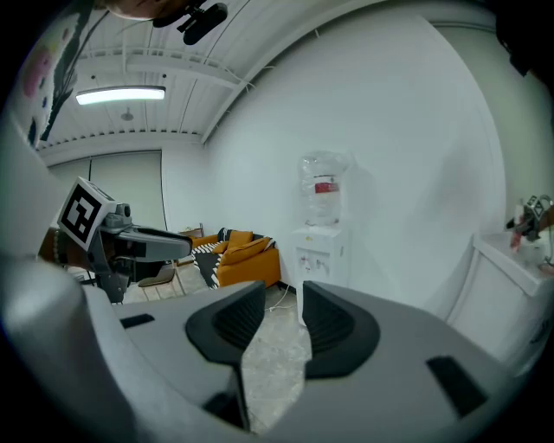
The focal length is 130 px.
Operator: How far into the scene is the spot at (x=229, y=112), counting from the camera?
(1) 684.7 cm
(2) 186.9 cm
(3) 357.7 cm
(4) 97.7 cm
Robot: 2
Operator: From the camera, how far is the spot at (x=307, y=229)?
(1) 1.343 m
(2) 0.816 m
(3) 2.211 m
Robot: 2
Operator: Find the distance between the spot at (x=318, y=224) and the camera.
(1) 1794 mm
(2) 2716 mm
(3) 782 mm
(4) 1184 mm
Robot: 3
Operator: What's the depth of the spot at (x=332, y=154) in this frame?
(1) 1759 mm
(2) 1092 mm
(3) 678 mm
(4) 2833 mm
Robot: 3
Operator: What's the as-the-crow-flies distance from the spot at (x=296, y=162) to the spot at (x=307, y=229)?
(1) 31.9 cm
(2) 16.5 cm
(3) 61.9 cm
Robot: 3
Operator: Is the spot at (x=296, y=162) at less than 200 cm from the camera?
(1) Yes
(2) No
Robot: 1
